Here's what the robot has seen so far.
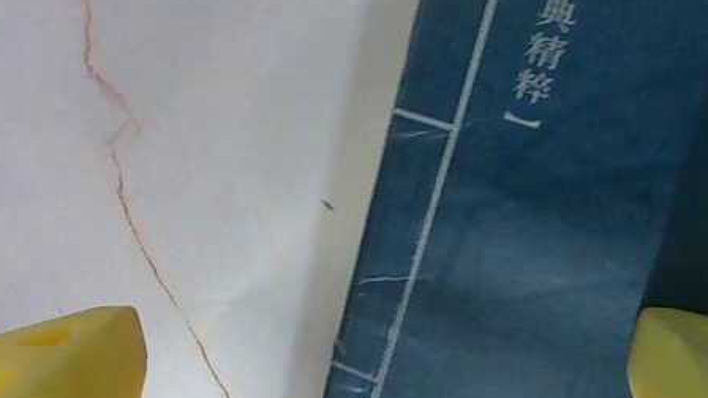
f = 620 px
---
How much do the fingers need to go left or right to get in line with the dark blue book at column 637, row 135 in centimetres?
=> right: 3.4 centimeters
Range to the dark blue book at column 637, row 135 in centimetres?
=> roughly 8.4 centimeters
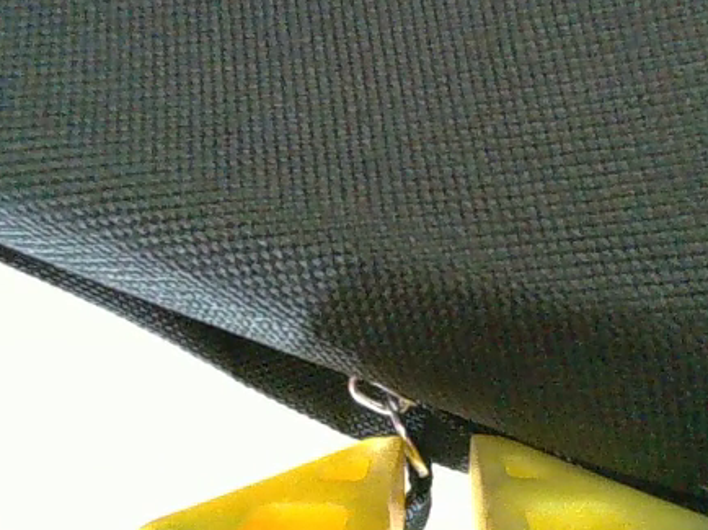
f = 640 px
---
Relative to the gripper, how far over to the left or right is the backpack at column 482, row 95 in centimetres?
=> right: 0.5 centimeters
